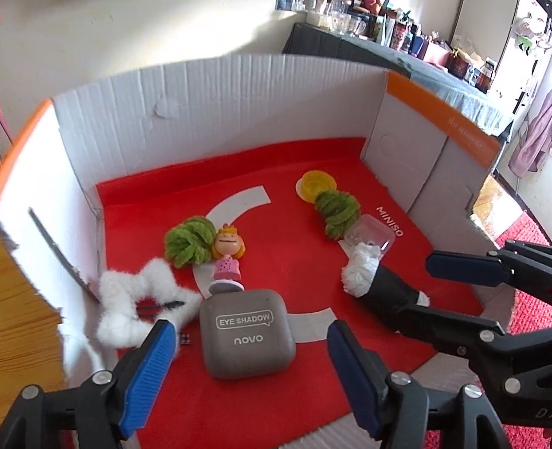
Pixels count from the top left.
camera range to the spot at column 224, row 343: 12 centimeters
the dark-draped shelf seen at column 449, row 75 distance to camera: 98 centimeters
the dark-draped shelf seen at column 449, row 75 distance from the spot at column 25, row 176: 150 centimeters
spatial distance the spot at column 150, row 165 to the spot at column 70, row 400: 17 centimeters
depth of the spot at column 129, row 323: 12 centimeters
